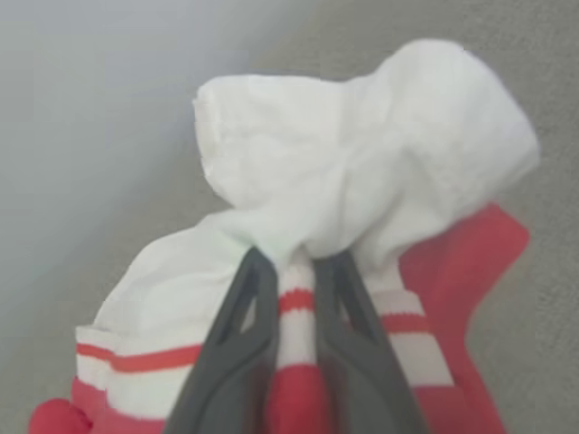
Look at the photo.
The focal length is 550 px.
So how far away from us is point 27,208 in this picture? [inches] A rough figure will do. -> about 17 inches
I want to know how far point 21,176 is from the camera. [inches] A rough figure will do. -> about 17 inches
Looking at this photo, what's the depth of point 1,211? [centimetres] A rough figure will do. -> about 43 centimetres
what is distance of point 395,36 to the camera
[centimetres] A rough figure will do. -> about 38 centimetres
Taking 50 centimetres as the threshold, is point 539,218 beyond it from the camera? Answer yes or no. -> no
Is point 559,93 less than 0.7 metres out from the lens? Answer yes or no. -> yes
